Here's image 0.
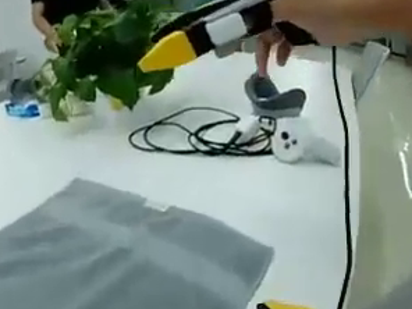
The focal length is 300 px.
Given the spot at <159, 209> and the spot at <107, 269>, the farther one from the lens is the spot at <159, 209>.
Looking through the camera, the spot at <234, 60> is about 143.6 cm away.
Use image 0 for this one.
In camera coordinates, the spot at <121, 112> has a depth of 77.1 cm.
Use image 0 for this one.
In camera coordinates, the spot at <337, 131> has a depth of 67.2 cm.
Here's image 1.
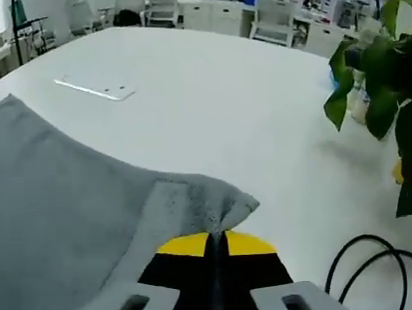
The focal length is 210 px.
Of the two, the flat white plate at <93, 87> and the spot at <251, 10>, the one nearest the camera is the flat white plate at <93, 87>.
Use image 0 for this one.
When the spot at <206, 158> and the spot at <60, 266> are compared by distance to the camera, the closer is the spot at <60, 266>.
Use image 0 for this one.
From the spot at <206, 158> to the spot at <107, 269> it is 29.3 cm.
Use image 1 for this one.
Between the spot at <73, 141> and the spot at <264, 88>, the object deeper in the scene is the spot at <264, 88>.
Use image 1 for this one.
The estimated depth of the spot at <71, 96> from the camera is 38.0 cm.
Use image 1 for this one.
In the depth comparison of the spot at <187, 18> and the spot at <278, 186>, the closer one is the spot at <278, 186>.
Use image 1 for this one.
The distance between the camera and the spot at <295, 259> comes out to 17.5 cm.
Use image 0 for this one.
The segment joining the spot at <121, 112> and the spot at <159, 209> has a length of 44.2 cm.
